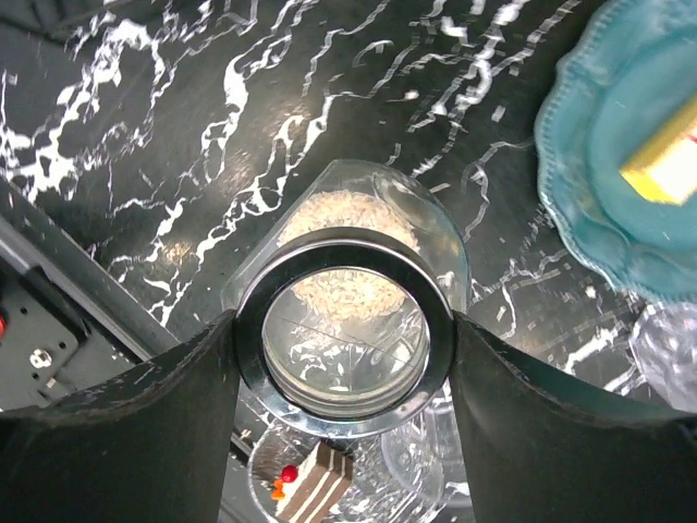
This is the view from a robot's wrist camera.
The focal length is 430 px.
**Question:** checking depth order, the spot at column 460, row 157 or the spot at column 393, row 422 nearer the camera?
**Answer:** the spot at column 393, row 422

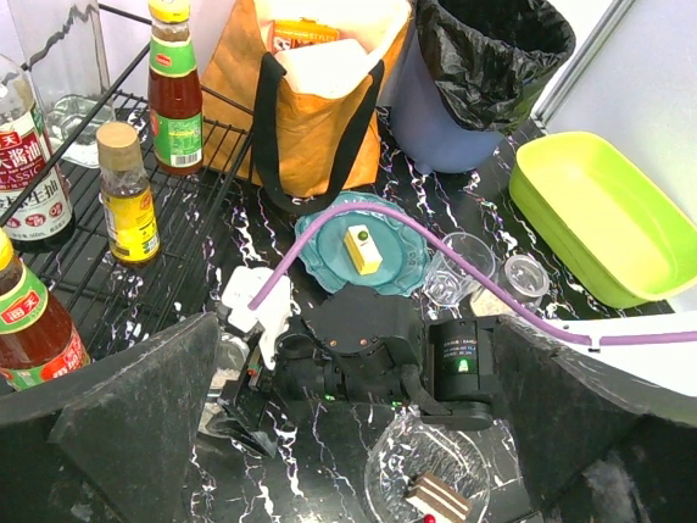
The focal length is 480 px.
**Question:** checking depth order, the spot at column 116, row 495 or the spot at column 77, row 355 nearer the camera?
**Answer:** the spot at column 116, row 495

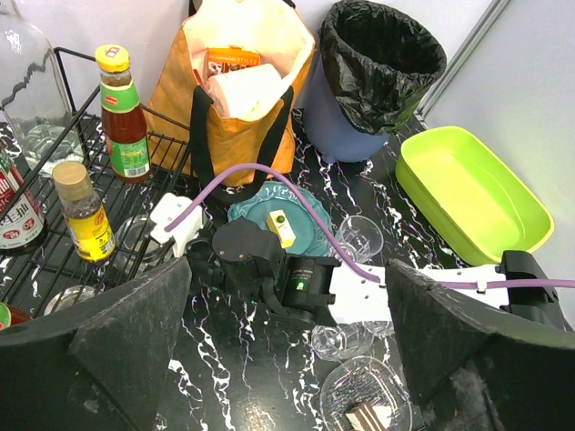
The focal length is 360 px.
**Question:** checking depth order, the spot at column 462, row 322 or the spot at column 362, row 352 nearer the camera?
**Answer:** the spot at column 462, row 322

